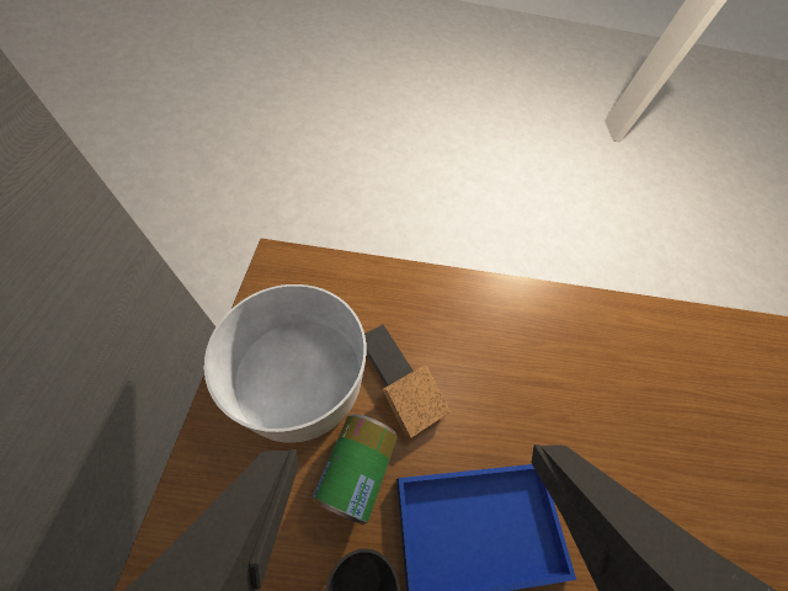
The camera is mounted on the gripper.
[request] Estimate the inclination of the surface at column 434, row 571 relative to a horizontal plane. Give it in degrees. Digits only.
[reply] 0
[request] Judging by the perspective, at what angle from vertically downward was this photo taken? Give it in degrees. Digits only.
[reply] 32
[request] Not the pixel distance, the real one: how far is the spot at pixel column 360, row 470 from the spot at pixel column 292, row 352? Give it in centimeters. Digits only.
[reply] 21.9
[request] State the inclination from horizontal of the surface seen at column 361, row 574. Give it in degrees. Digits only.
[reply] 0
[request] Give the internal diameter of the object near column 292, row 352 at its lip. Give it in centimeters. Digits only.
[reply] 19.4
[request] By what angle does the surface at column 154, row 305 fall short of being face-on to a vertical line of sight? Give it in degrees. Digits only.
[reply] 90
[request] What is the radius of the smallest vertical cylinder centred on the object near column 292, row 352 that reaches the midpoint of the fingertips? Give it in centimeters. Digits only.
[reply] 19.0
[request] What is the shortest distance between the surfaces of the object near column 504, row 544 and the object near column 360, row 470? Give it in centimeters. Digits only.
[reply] 2.2
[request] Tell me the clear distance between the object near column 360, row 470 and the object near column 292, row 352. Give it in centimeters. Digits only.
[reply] 0.7
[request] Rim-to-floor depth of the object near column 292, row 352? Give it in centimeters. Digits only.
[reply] 10.5
